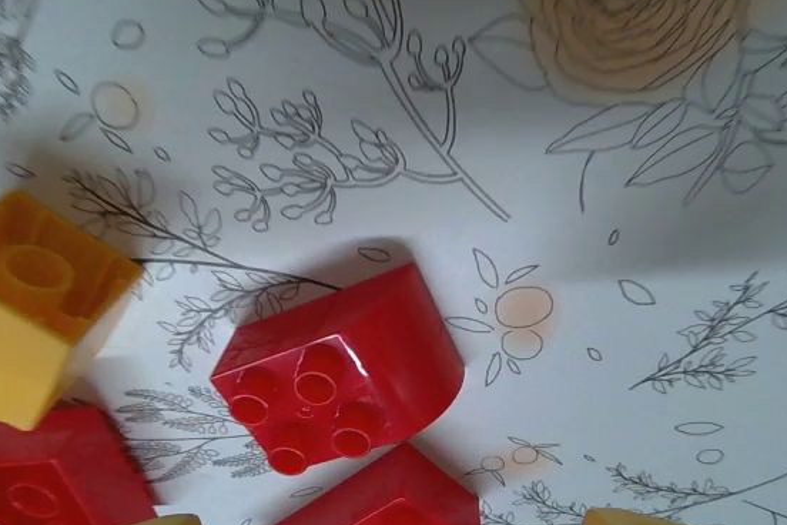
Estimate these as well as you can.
Input: If y coordinates were measured upward from the bottom edge of the photo, which of the red lego @ (345, 374) or the orange lego @ (26, 290) would have the smaller y?
Output: the red lego
Input: In a frame centered on the orange lego @ (26, 290) with image x pointing right, is the x coordinate of the red lego @ (345, 374) positive or negative?
Output: positive
Input: To shift a zoomed-in viewing window from the orange lego @ (26, 290) over to the red lego @ (345, 374), would the window move right or left?
Output: right
